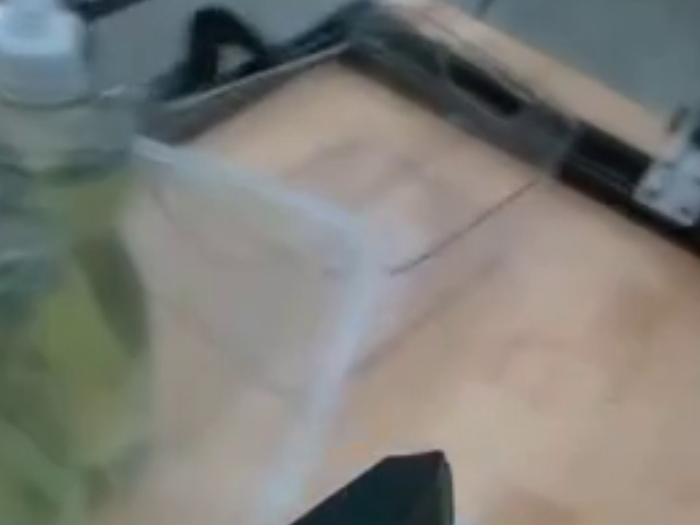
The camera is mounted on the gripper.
camera depth of the spot at pixel column 596, row 30 = 283.5 cm
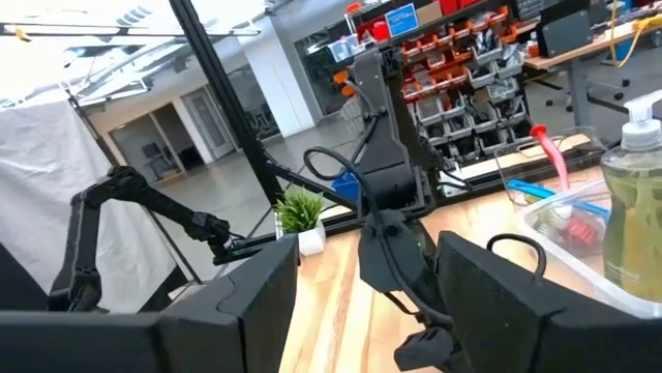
camera depth of the spot at pixel column 175, row 143 = 519.2 cm
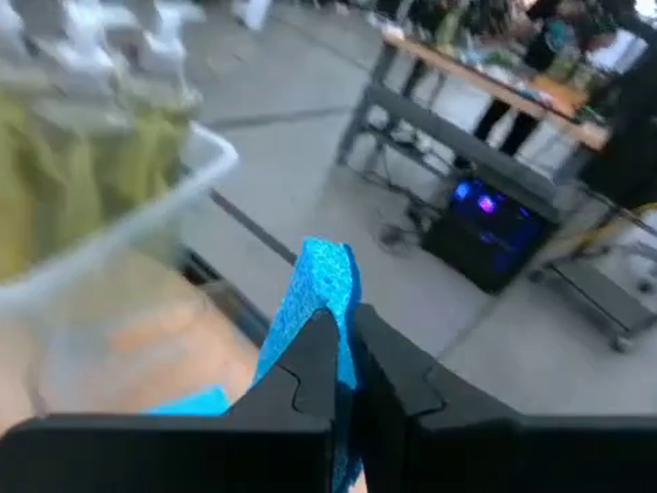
camera depth of the spot at pixel column 281, row 181 = 249.9 cm
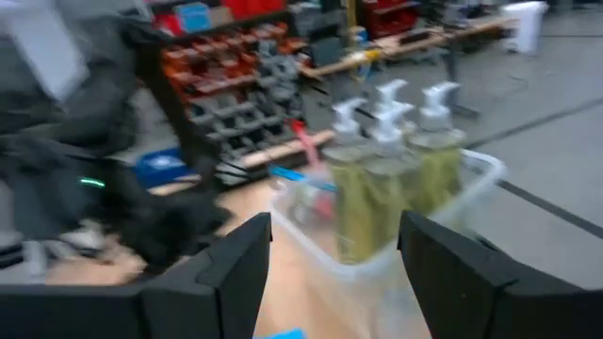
camera depth of the spot at pixel column 154, row 216 = 31.2 cm
